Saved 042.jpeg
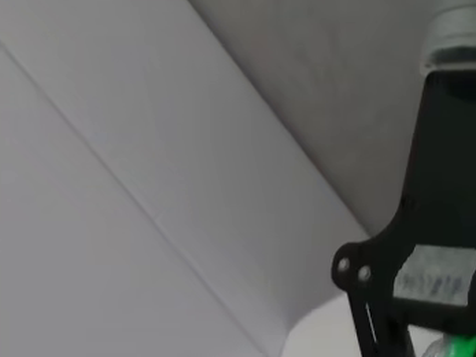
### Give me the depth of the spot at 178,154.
0.823 m

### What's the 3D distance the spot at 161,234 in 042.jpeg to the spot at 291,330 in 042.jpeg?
0.182 m

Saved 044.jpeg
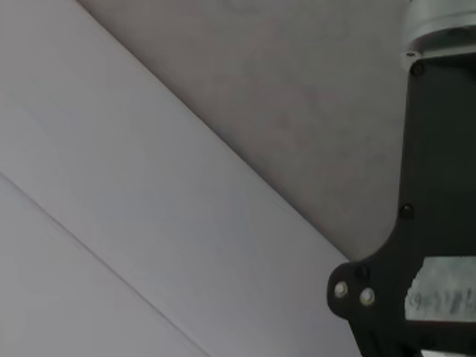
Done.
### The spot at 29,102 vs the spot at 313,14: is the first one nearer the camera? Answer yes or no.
Yes

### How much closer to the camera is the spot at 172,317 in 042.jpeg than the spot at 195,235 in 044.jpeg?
0.137 m

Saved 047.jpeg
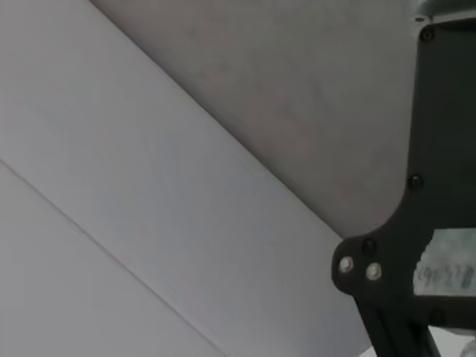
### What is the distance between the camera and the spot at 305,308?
0.866 m

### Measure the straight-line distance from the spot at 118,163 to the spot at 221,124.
0.240 m

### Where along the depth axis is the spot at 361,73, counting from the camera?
0.942 m

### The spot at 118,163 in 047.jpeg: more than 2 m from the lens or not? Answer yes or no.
No

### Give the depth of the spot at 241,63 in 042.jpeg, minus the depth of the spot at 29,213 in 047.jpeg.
0.366 m

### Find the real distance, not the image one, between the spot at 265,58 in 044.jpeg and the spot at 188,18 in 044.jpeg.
0.097 m

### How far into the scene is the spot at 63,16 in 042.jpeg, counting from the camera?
0.783 m

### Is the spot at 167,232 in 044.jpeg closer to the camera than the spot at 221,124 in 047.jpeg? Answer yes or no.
Yes

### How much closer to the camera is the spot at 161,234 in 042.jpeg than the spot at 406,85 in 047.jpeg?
0.199 m

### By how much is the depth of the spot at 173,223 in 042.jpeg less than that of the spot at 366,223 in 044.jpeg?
0.276 m

